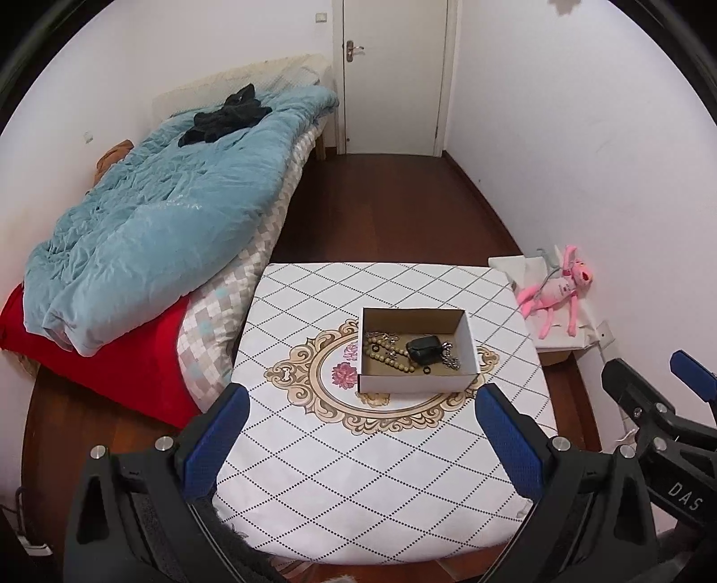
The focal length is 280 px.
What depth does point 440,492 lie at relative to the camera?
0.317 m

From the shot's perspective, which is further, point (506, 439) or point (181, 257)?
point (181, 257)

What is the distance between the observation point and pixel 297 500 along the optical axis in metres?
0.310

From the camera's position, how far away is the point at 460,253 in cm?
133.0

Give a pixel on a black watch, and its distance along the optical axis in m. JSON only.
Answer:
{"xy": [424, 348], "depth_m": 0.410}

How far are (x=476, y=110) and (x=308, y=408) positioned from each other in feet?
6.450

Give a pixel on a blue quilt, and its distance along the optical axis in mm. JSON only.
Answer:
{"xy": [157, 224], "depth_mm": 433}

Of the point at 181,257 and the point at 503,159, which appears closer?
the point at 181,257

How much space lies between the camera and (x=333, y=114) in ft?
6.044

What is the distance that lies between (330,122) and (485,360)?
2207 mm

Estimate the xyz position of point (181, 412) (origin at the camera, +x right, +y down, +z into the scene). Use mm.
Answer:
(-388, 235, 473)

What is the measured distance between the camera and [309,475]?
1.104 feet

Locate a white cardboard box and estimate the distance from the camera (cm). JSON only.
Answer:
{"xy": [419, 384], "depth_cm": 38.5}

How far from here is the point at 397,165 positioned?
6.593 feet

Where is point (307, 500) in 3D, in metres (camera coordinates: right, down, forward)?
(-0.074, 0.276, 0.311)

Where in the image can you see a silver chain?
(453, 359)

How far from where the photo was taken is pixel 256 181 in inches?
24.74

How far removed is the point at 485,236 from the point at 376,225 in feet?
2.066

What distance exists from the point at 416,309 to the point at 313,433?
0.833 ft

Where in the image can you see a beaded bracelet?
[388, 359]

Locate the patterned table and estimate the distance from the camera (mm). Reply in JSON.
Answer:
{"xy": [359, 471], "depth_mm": 342}

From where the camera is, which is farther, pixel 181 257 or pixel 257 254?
pixel 257 254

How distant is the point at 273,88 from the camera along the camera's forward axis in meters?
1.474
